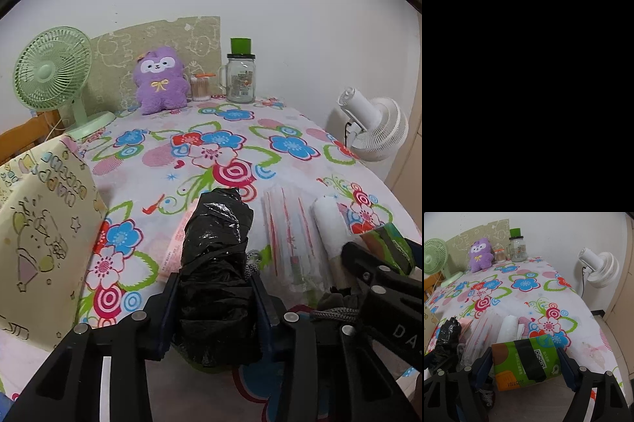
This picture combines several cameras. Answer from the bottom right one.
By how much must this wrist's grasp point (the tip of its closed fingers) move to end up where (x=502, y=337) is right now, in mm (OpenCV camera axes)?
(-34, -15, 9)

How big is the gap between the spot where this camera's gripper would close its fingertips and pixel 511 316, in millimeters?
59

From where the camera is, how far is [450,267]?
1.564ft

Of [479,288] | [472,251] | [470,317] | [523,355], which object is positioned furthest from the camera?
[472,251]

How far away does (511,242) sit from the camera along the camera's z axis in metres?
0.378

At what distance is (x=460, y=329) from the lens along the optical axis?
134mm

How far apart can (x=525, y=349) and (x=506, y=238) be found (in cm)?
63.4

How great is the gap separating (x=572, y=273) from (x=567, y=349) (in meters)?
0.732

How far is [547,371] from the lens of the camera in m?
0.089

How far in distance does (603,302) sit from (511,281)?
3.764ft

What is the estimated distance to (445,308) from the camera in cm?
23.5

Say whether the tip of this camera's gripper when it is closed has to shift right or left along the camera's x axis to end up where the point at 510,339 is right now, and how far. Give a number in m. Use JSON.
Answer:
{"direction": "left", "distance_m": 0.022}

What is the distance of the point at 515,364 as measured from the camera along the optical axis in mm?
90

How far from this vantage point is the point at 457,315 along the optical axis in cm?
20.3

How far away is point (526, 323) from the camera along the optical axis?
170mm

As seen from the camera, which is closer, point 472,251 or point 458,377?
point 458,377

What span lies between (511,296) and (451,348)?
17.0cm

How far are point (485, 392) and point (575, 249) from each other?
2.679 feet

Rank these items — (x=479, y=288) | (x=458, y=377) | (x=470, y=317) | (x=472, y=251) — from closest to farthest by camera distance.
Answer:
(x=458, y=377) < (x=470, y=317) < (x=479, y=288) < (x=472, y=251)

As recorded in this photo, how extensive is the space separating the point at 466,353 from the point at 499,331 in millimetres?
64

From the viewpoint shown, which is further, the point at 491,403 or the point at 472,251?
the point at 472,251

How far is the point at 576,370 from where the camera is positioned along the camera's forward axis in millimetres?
69

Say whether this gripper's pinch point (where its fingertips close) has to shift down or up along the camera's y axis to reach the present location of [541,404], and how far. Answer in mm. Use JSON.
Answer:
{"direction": "down", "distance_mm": 58}

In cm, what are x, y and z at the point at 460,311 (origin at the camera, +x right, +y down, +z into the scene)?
(-17.5, -1.6, 21.3)

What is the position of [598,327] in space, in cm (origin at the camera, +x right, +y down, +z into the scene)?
(12.8, 1.8, 15.1)

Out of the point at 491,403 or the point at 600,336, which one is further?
the point at 600,336

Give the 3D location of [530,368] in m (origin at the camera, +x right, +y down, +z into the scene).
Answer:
(0.001, 0.051, 0.089)
